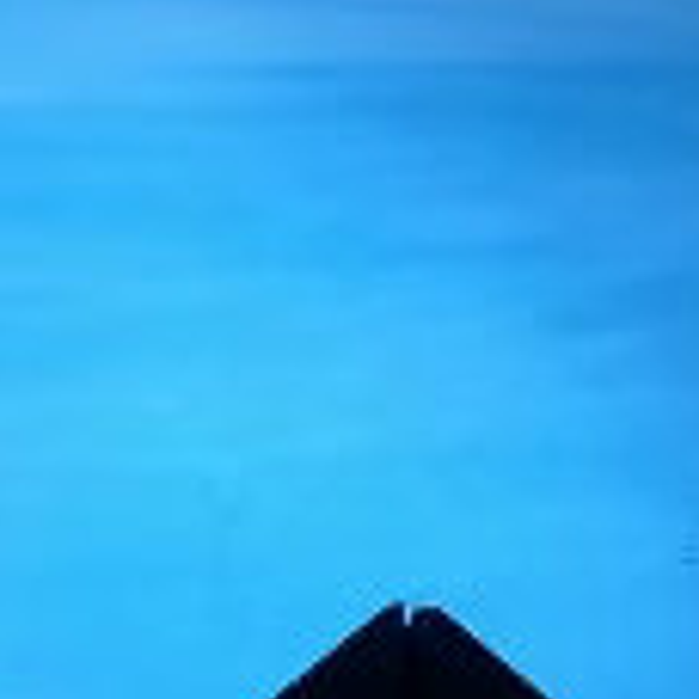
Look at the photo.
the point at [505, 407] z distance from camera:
50.6 cm
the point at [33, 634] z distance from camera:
47.9 cm
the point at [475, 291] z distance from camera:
51.0 cm
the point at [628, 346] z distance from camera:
51.4 cm
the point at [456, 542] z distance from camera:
49.7 cm
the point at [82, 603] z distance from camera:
48.2 cm
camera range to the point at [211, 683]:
48.2 cm
